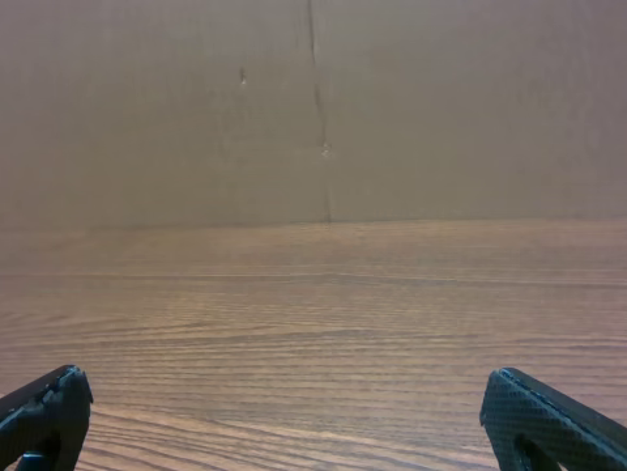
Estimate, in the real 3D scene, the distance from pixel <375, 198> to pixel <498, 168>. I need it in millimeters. Close to 164 mm.
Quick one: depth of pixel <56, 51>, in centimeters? Roughly 59.8 cm from the viewpoint.
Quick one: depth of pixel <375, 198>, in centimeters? Close to 61.6 cm.
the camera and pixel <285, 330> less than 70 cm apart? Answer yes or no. Yes.
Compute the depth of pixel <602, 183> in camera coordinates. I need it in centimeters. About 55.4 cm.
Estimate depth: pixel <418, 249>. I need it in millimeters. Roughly 546 mm.
